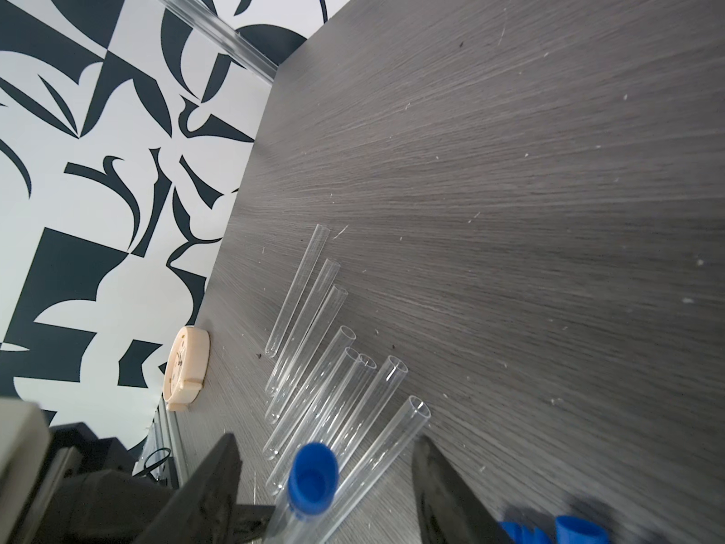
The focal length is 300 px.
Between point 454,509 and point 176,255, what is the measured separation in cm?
72.1

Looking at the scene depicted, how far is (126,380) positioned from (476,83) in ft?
2.581

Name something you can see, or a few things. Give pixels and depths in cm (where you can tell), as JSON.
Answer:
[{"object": "blue stopper", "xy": [312, 485]}, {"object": "bench", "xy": [527, 189], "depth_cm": 18.6}]

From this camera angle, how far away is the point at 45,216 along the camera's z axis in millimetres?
497

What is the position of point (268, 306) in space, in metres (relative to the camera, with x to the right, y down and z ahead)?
(-0.130, 0.044, 0.402)

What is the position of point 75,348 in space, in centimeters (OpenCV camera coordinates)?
(-56.9, 14.1, 55.0)

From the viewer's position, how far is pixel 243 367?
0.406 meters

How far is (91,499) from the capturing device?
0.346ft

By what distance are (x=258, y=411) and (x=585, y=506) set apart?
0.311 m

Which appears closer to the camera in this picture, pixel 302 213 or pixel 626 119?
pixel 626 119

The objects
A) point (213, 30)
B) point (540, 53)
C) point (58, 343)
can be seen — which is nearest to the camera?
point (540, 53)

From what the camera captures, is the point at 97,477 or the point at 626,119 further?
the point at 626,119

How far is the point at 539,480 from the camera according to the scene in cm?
14.4

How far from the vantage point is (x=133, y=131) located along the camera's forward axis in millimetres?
562

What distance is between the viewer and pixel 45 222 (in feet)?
1.636

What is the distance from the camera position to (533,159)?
0.189 meters

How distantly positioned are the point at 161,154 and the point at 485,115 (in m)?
0.639

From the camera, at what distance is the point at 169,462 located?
48.5 centimetres
